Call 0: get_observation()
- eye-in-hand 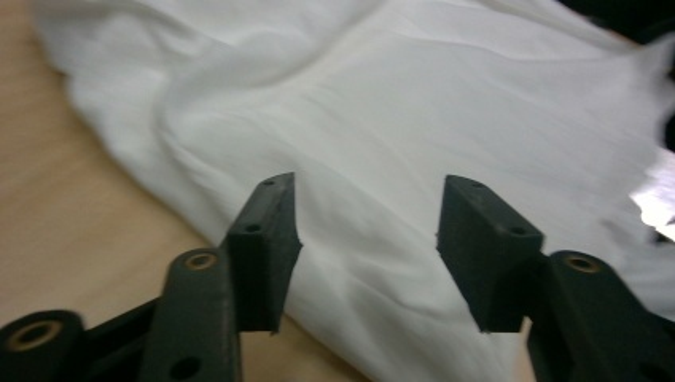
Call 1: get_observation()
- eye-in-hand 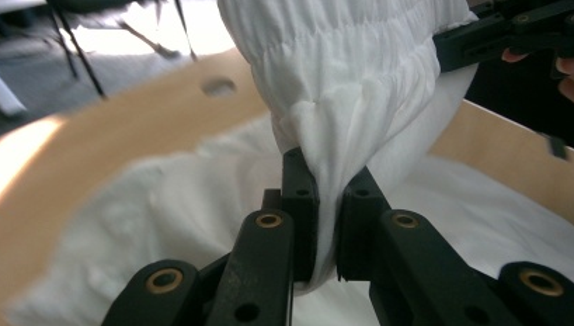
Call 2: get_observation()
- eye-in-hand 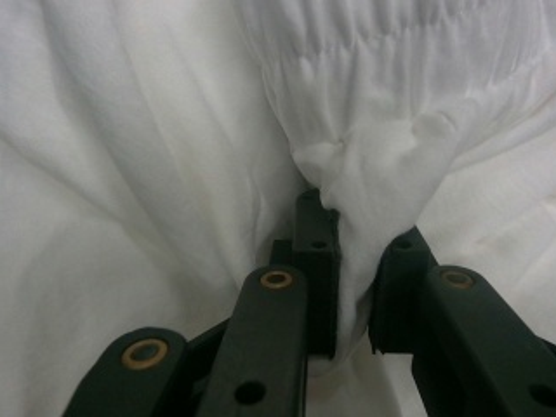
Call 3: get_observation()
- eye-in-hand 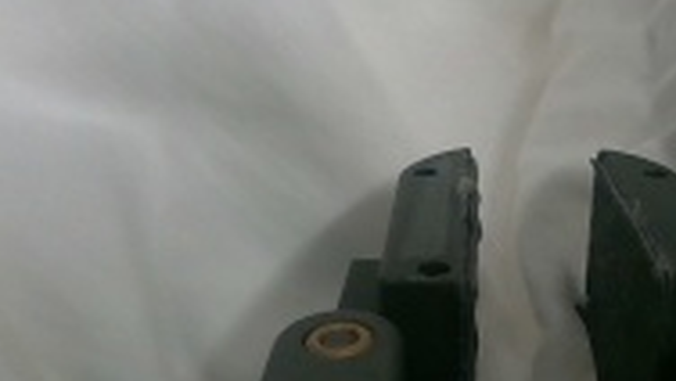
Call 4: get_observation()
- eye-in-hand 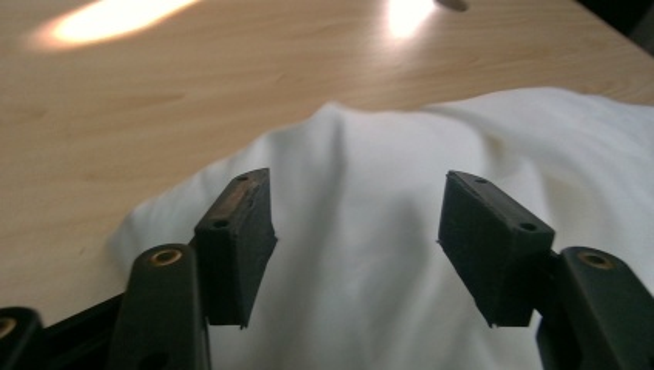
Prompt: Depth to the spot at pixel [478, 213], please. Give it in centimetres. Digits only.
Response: 8.6

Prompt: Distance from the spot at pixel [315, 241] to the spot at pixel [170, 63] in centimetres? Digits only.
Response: 16.1

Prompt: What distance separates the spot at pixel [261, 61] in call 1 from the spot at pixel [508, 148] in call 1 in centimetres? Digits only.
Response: 41.2

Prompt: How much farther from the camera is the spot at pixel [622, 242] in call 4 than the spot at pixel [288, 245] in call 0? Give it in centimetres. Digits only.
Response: 12.0

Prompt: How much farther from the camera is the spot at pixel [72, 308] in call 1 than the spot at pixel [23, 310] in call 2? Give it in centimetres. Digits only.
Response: 13.1

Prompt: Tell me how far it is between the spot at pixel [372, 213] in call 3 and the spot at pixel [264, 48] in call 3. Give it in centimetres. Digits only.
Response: 3.9

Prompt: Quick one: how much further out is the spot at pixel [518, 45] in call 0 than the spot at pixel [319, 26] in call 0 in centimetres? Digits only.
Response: 5.4

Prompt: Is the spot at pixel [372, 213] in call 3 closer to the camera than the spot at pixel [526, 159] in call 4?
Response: yep

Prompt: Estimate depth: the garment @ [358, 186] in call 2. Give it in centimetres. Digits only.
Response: 9.1

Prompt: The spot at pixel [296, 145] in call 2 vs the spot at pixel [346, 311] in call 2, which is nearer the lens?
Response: spot at pixel [346, 311] in call 2

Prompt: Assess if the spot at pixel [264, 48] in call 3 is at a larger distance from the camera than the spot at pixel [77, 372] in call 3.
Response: yep

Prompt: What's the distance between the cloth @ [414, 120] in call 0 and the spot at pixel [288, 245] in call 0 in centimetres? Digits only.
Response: 17.7

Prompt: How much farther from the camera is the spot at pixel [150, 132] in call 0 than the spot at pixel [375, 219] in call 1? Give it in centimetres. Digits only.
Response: 11.2

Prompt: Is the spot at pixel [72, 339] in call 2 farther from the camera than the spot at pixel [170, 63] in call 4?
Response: nope

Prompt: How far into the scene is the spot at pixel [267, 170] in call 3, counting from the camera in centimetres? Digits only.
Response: 13.6

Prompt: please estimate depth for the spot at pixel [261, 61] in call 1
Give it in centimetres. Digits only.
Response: 11.4

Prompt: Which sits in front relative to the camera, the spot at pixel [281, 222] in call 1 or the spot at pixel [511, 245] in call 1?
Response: spot at pixel [281, 222] in call 1

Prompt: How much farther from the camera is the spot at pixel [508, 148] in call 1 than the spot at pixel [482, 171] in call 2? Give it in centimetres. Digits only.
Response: 26.9

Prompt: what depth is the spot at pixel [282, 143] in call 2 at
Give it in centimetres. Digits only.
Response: 11.3

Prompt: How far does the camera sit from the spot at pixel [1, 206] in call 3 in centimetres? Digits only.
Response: 14.1

